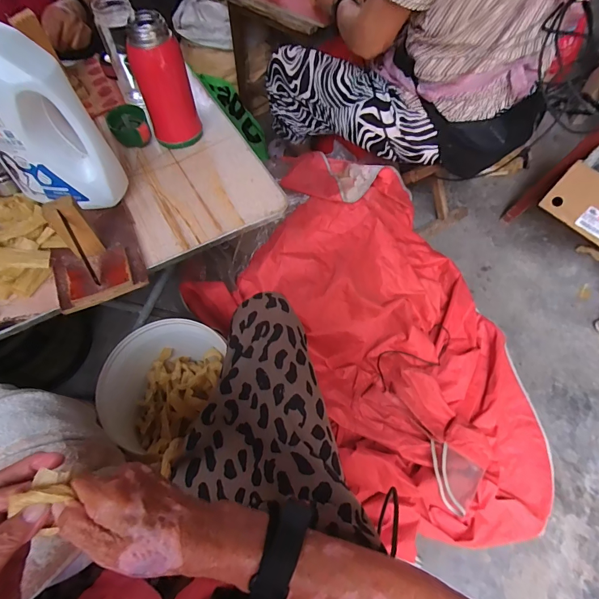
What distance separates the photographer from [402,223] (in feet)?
3.723

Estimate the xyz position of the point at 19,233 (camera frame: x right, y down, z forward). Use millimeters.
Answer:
(-433, -101, 550)

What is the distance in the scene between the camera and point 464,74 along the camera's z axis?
0.754 metres

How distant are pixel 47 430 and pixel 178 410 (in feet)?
1.082

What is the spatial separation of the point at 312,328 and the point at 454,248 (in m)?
0.561

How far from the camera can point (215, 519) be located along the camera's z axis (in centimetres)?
27.6

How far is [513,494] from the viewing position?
33.15 inches

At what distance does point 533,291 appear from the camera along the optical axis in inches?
44.65

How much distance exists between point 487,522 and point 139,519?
31.97 inches

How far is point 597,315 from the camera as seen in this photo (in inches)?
42.87

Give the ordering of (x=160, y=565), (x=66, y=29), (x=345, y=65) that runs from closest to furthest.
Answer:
(x=160, y=565) → (x=66, y=29) → (x=345, y=65)

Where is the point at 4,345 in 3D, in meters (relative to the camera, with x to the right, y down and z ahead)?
(-0.606, 0.094, 0.730)

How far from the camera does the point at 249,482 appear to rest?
1.335 feet

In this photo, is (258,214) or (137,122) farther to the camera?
(137,122)

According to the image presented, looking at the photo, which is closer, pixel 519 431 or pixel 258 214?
pixel 258 214

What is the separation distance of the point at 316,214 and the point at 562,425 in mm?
789

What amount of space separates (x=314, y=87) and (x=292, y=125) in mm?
165

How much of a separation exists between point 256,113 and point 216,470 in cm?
137.8

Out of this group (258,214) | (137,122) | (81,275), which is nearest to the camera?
(81,275)

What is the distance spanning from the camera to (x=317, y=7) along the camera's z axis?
1035mm

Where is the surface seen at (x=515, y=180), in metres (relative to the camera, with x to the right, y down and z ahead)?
(0.742, -0.413, 1.342)

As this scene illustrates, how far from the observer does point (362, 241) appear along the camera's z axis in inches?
39.06

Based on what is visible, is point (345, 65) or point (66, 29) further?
point (345, 65)
